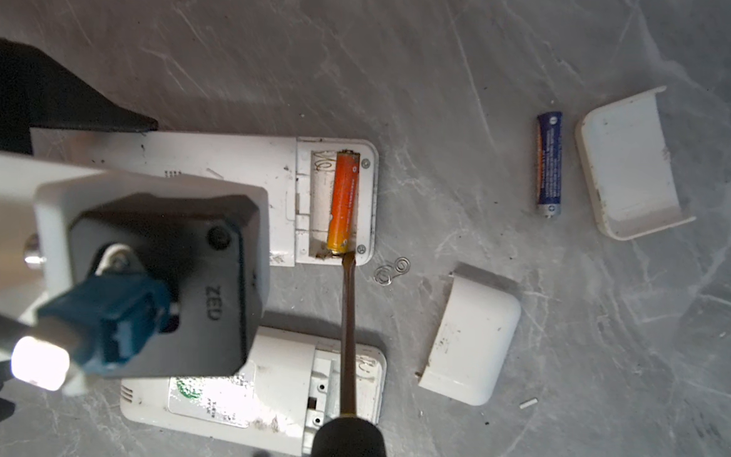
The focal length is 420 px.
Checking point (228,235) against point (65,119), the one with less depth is point (228,235).
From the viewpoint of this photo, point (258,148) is 18.8 cm away.
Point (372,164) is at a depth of 19.2 cm.
